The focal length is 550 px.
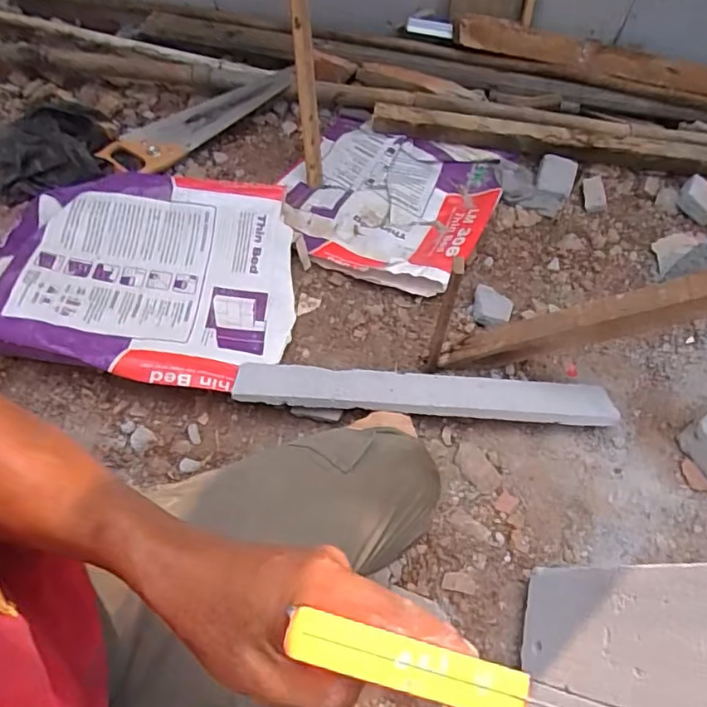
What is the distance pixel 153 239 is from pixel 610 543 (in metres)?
0.887

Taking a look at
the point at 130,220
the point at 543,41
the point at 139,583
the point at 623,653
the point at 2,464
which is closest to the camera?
the point at 139,583

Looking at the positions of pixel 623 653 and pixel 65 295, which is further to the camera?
pixel 65 295

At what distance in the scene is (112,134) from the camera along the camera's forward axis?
1144 mm

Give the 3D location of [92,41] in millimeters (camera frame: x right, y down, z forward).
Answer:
(-606, -732, 1316)

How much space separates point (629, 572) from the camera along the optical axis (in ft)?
1.892

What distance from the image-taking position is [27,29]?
1.338 m

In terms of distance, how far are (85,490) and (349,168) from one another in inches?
37.24

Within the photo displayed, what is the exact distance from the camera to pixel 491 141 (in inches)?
45.10

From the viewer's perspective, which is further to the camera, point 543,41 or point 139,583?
point 543,41

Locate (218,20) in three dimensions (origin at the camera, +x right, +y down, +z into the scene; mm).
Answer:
(-314, -784, 1299)

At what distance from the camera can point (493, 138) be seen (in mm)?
1139

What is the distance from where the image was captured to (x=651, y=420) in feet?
2.900

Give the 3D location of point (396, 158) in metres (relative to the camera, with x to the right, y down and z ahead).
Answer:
(0.092, -0.412, 1.147)

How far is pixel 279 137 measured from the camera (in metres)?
1.210

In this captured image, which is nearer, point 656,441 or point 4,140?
point 656,441

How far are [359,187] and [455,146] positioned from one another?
23.5cm

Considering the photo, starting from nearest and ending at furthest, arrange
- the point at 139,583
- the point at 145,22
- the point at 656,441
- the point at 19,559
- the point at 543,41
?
the point at 139,583, the point at 19,559, the point at 656,441, the point at 543,41, the point at 145,22

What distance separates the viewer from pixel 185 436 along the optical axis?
87.1cm

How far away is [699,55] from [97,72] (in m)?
1.374

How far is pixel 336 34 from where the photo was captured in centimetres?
127.6

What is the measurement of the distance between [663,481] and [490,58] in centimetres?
96.1

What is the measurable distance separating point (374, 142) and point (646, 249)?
0.603 m
